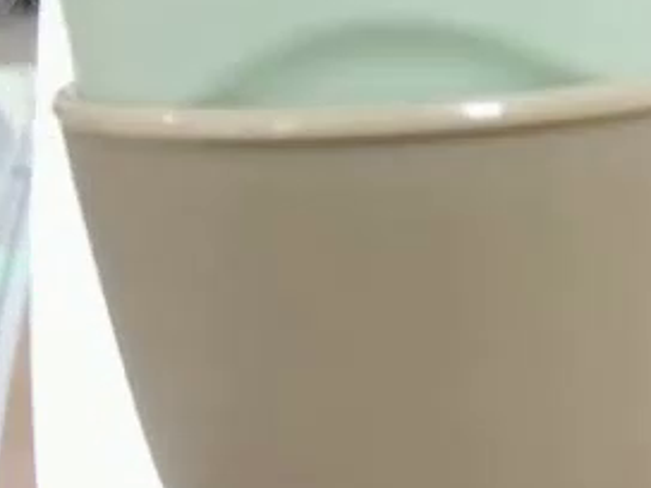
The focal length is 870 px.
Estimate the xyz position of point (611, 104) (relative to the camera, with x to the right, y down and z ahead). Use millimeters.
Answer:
(20, -10, 56)

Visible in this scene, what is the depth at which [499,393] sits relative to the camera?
6.5 cm

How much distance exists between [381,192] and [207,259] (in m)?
0.015

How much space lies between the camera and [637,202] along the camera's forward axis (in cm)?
5.9

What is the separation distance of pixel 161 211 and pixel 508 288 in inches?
1.06

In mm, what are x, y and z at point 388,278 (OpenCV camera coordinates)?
(4, 2, 61)

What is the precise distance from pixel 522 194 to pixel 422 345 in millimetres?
14

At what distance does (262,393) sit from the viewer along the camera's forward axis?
69 mm

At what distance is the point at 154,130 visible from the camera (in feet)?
0.204

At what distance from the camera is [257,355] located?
0.220 ft

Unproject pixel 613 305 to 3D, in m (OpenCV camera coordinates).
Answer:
(0.022, 0.005, 0.063)

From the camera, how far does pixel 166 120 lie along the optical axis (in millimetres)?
61

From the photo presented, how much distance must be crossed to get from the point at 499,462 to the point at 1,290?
0.740 meters

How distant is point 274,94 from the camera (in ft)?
0.201

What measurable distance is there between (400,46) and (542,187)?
14 millimetres

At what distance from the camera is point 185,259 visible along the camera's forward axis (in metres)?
0.066

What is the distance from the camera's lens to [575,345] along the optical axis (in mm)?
63
